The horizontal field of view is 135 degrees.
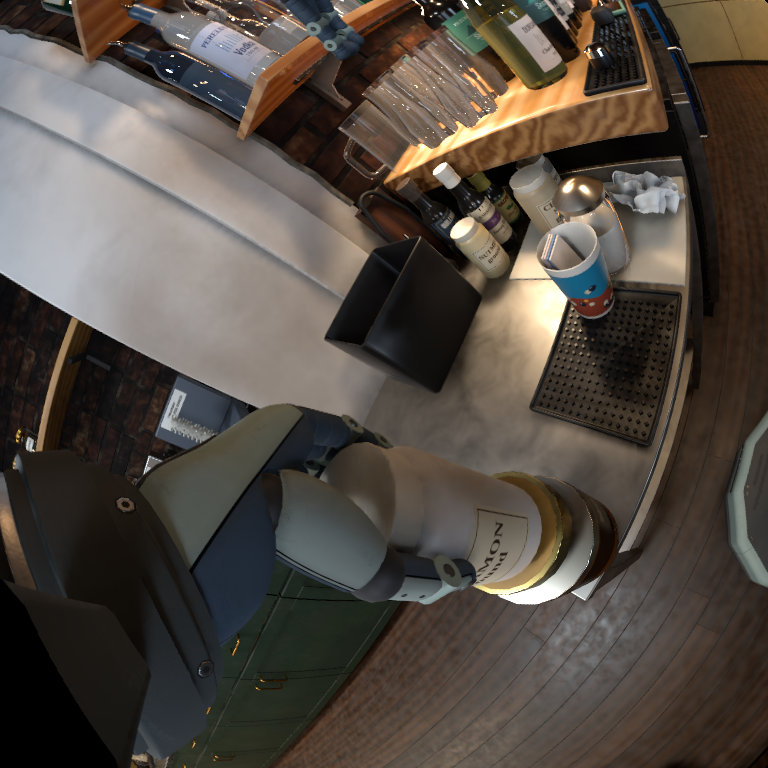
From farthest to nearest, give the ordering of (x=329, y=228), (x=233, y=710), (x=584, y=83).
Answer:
(x=233, y=710) → (x=329, y=228) → (x=584, y=83)

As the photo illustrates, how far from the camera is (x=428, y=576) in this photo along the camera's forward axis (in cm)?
9.1

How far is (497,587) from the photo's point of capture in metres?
0.180

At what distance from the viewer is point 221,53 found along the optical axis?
0.808 feet

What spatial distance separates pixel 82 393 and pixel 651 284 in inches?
66.31

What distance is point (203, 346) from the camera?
1.648ft

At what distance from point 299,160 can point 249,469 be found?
649 millimetres

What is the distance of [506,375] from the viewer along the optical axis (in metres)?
0.452

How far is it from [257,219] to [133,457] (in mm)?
1193

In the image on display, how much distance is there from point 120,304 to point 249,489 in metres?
0.553

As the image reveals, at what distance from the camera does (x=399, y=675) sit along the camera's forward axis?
43.19 inches

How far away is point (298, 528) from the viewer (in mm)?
70

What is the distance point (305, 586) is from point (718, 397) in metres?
1.546

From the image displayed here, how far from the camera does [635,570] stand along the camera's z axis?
70.1 centimetres

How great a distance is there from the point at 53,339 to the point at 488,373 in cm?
150.8

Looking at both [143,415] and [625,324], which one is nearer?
[625,324]

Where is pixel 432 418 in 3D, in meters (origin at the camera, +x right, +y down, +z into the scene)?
(0.080, 0.057, 0.529)

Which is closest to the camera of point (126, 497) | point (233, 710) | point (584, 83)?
point (126, 497)

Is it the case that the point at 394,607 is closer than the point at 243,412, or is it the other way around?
the point at 243,412

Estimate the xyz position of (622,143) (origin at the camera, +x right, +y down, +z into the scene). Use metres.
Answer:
(0.582, -0.587, 0.487)

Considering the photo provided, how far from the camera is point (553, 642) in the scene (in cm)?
76.9

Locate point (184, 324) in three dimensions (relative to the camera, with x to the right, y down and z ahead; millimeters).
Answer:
(-339, -101, 476)

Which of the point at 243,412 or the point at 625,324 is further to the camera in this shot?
the point at 243,412
